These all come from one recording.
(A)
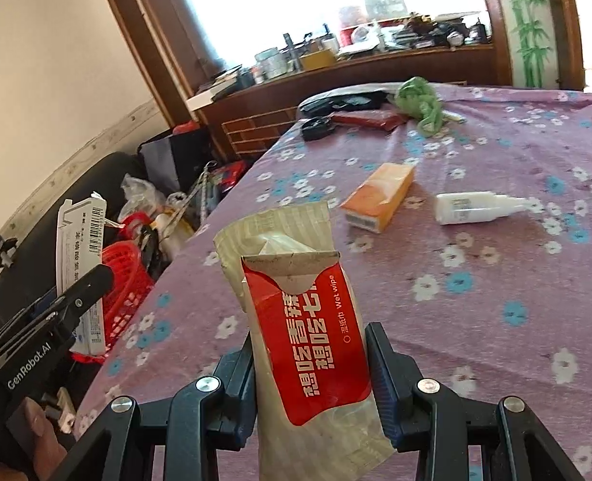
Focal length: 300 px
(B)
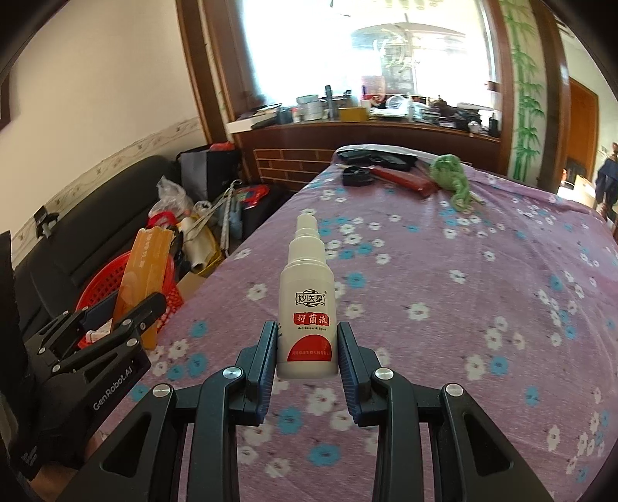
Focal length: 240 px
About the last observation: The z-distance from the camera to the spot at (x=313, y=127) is 817 millimeters.
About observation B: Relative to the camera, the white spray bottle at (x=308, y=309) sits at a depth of 110 millimeters.
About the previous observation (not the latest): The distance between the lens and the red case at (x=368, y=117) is 493 millimeters.
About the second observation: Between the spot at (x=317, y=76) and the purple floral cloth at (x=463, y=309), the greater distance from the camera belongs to the spot at (x=317, y=76).
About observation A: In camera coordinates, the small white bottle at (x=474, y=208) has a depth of 240 millimeters.
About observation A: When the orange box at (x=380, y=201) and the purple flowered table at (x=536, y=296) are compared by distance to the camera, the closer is the purple flowered table.
